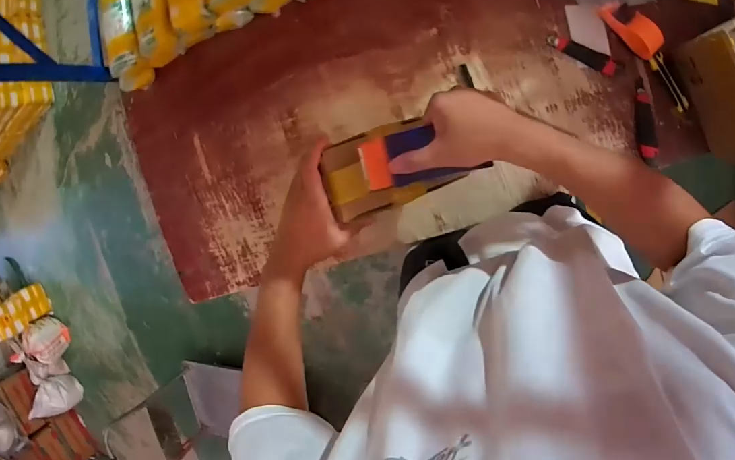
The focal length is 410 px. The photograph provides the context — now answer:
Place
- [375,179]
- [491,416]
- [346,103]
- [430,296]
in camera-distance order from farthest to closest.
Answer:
[346,103], [375,179], [430,296], [491,416]

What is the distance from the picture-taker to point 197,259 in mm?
1016

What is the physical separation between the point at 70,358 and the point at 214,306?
194.1 cm

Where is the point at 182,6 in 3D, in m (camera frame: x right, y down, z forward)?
(-0.369, -0.440, 0.670)

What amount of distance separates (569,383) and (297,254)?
35.5 centimetres

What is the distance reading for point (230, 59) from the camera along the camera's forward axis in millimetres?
862

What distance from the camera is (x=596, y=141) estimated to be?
2.290 feet

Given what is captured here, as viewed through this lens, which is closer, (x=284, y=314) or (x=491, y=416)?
(x=491, y=416)

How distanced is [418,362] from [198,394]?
2100 mm

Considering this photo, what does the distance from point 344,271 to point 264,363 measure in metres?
1.27

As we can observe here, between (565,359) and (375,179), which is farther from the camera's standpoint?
(375,179)

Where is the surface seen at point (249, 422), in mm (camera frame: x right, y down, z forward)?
(-137, 220, 425)

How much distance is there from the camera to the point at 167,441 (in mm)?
1670

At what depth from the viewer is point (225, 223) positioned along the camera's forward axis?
96.1 centimetres

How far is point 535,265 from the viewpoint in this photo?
38.4 centimetres

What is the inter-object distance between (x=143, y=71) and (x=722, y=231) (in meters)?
1.10

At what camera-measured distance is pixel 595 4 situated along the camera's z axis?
0.63m

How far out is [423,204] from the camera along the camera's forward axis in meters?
0.81

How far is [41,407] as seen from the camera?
2.31m

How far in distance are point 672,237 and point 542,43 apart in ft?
1.68

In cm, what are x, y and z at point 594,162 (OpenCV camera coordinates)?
(21.0, -6.3, 33.8)

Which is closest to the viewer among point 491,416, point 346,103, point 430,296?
point 491,416
